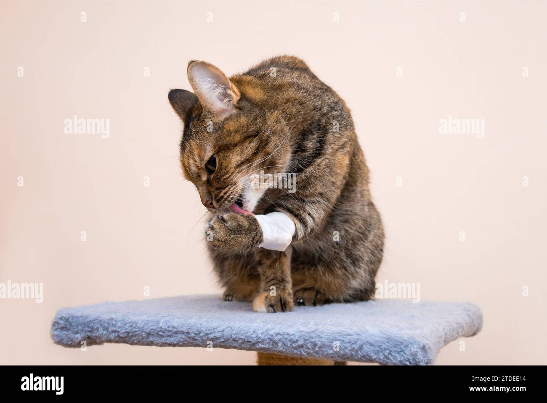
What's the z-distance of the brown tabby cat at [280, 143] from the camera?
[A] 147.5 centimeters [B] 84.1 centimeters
B
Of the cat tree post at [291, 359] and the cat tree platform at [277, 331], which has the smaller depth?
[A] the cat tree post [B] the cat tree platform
B
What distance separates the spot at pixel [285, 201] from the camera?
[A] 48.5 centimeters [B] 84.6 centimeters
B
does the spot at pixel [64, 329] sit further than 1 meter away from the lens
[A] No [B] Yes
A
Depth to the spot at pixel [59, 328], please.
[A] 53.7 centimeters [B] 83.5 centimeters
B
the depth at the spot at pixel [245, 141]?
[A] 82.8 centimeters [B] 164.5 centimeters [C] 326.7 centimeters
A
